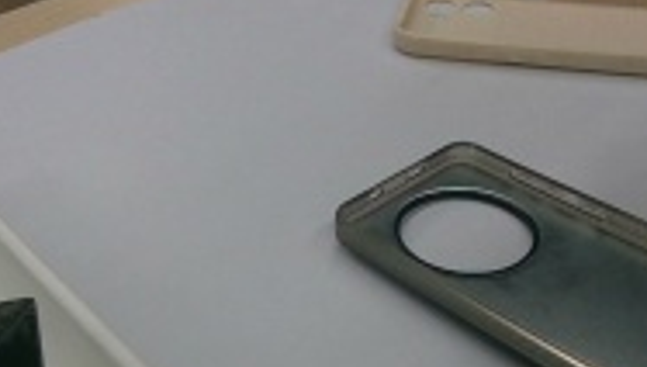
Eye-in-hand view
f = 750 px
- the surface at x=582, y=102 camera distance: 36.7 centimeters.
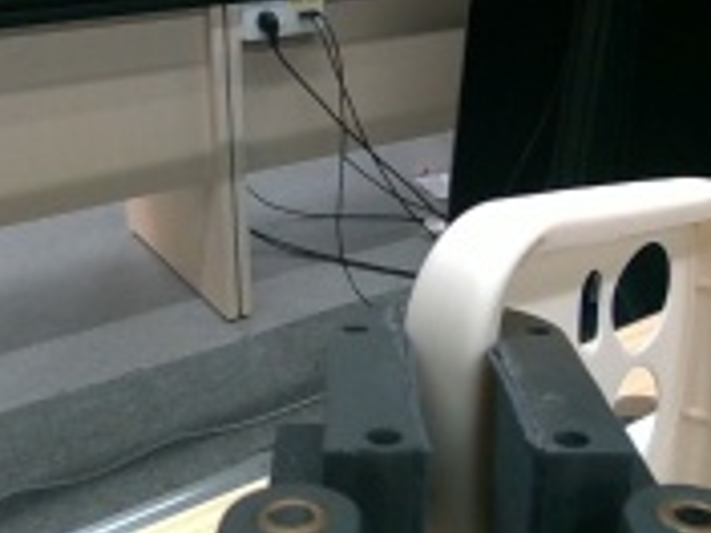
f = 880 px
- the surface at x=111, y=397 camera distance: 164.2 centimeters.
